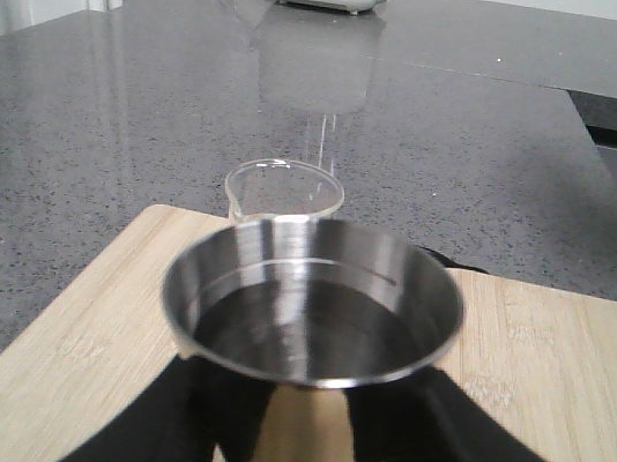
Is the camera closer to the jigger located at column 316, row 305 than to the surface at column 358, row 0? yes
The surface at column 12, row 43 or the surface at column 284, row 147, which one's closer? Pretty sure it's the surface at column 284, row 147.
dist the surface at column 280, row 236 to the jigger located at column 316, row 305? Approximately 1.6 cm.
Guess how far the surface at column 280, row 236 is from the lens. Its depth is about 11.1 cm.
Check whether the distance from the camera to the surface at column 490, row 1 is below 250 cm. yes
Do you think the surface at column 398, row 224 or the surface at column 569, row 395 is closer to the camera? The closer one is the surface at column 569, row 395.
